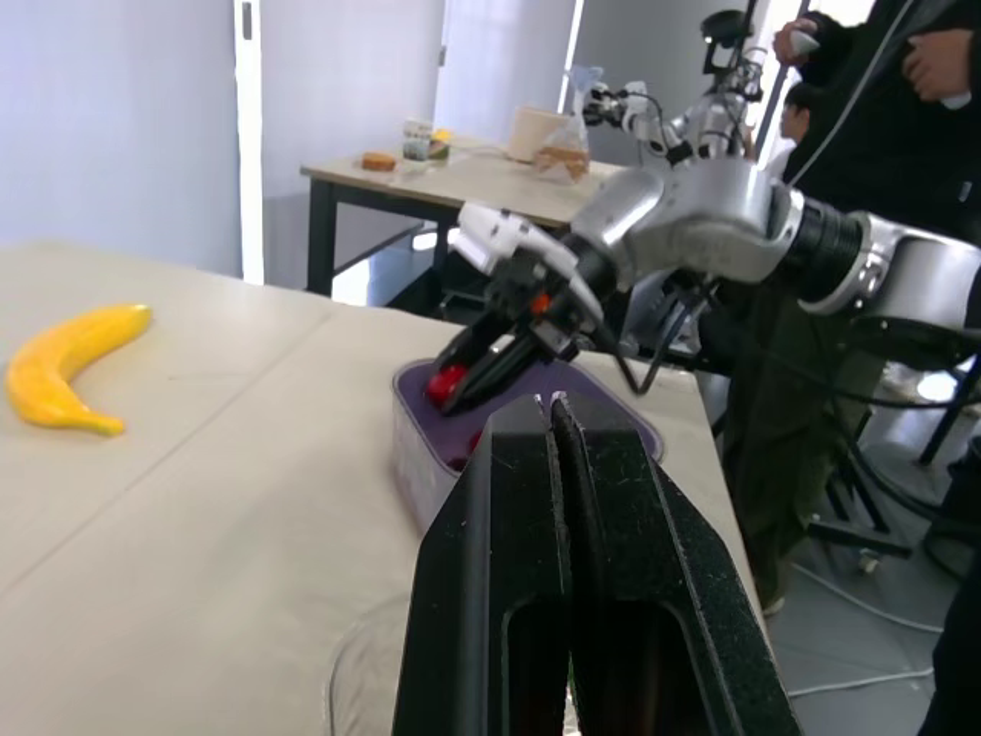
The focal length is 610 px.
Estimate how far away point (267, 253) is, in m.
1.247
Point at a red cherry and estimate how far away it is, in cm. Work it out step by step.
Position in the image: (440, 387)
Edge pixels: (431, 400), (456, 365)
Size in the image = sqrt((456 - 431)^2 + (400 - 365)^2) = 43 px
True size ≈ 2.5 cm
Distance = focal length * true size / size in the image = 610 * 2.5 / 43 = 35.5 cm
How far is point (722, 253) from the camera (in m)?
0.348
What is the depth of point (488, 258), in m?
0.340
